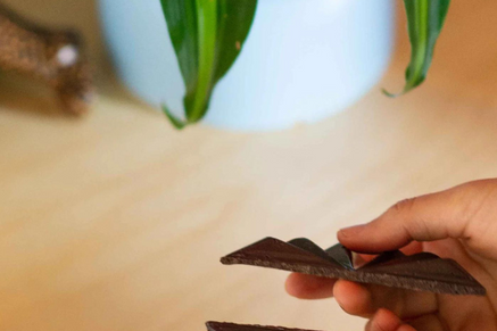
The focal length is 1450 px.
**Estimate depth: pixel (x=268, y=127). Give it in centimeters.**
Approximately 77.0 centimeters

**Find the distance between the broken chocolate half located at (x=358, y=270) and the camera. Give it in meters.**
Approximately 0.559 meters

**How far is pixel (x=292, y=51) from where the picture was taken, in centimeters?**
Approximately 72.4 centimeters

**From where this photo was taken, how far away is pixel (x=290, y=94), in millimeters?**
Approximately 752 millimeters

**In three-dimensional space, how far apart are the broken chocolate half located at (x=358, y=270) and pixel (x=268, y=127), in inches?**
Approximately 9.2 inches

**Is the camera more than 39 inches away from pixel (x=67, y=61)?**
Nope

